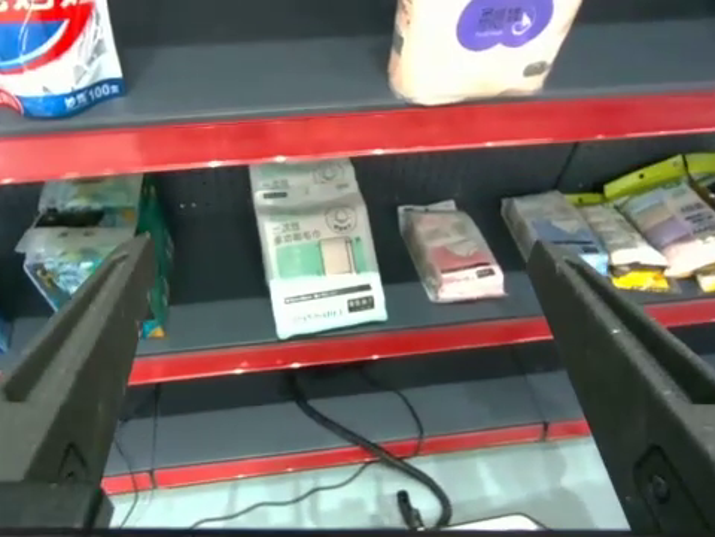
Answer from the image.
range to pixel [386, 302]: 803 mm
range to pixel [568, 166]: 973 mm
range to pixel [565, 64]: 510 mm
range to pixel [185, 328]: 721 mm
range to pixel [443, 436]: 1054 mm
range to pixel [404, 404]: 1078 mm
